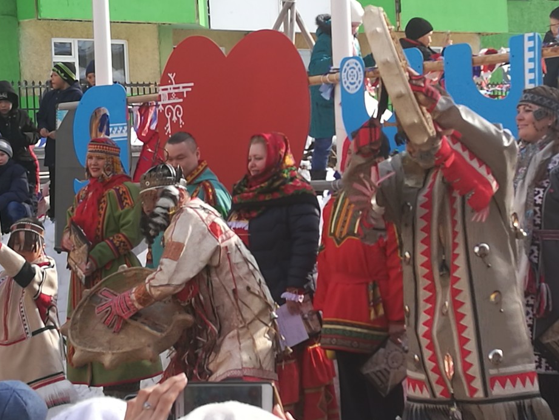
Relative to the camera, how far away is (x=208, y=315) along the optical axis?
547 cm

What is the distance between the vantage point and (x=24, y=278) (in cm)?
717

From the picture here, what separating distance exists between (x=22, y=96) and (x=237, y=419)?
2269cm

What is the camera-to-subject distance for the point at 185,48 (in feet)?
28.0

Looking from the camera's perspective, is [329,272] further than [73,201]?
No

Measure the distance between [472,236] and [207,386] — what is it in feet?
6.26

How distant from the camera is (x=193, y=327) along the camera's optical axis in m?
5.56

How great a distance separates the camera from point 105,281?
233 inches

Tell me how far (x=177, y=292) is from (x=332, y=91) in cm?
313

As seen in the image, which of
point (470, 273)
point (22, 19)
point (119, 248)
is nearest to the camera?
point (470, 273)

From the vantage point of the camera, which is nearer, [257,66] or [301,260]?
[301,260]

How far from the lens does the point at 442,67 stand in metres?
6.84

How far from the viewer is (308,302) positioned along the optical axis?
19.6 feet

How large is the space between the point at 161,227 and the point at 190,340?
77 centimetres

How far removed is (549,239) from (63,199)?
540 centimetres

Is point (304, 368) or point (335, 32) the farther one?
point (335, 32)

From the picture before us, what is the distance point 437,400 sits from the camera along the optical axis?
4.62 metres

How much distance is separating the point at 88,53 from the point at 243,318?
2091 cm

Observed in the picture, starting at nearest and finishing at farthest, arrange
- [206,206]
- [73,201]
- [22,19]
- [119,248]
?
1. [206,206]
2. [119,248]
3. [73,201]
4. [22,19]

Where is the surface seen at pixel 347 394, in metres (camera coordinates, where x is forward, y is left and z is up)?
(5.76, -0.32, -0.88)

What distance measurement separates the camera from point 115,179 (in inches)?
297

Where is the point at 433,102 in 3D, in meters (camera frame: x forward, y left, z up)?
(4.30, -0.55, 0.38)

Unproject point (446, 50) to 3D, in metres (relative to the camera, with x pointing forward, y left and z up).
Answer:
(6.62, -0.92, 0.88)
